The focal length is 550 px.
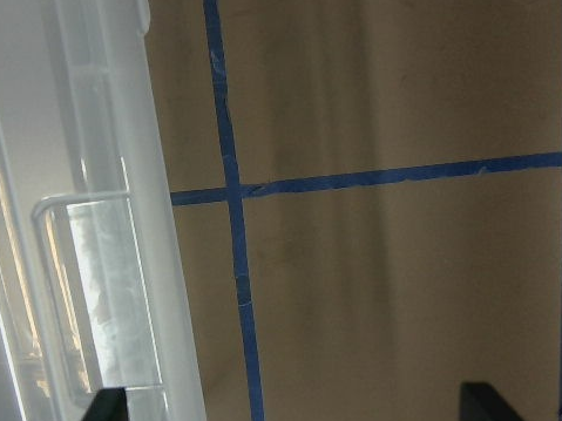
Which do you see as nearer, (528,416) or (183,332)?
(183,332)

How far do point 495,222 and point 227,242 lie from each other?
0.193 metres

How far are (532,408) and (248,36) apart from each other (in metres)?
0.354

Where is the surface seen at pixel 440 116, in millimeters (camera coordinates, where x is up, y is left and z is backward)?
(65, -110, -382)

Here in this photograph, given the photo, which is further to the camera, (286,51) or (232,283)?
(232,283)

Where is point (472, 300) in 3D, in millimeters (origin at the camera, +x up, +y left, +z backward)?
(-67, -141, -414)

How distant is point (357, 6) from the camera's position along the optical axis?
0.362 meters

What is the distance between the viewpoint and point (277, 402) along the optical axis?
42.3cm

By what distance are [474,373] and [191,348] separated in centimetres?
29.0

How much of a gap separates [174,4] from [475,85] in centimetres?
21.0

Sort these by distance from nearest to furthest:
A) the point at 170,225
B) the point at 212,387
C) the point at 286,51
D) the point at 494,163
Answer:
the point at 170,225 < the point at 286,51 < the point at 494,163 < the point at 212,387

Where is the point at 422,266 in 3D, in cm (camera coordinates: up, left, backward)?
(-4.1, -10.3, -40.6)

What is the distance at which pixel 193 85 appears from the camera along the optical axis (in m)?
0.366

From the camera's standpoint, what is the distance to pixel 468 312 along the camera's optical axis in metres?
0.416

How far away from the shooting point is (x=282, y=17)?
36.1cm

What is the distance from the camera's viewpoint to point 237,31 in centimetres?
36.1

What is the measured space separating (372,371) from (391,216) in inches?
4.79

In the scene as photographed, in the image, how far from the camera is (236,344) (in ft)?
1.346

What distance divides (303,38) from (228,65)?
0.175 ft

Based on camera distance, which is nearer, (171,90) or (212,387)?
(171,90)

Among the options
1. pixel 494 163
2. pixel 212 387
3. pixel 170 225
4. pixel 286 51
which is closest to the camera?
pixel 170 225

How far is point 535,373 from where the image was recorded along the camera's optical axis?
1.411ft

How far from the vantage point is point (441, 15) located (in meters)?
0.367
